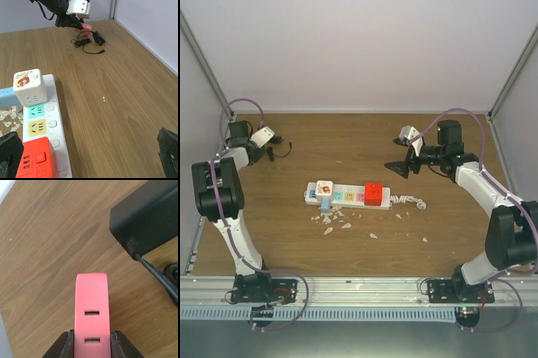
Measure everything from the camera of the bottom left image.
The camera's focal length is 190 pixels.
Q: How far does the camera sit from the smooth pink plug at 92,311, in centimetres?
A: 9.1
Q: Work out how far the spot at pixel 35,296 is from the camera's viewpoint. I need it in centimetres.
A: 19.3
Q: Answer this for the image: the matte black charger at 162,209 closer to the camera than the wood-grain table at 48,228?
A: yep
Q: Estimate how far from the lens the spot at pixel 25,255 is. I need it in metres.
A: 0.209
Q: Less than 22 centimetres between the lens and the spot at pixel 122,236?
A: yep
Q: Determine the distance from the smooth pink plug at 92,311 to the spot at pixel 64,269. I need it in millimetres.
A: 87
